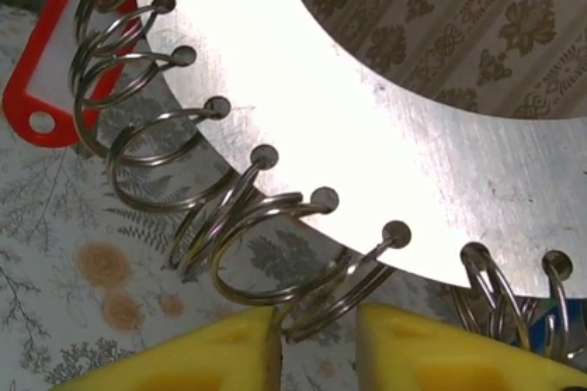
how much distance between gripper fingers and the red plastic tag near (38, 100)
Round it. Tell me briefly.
9 cm away.
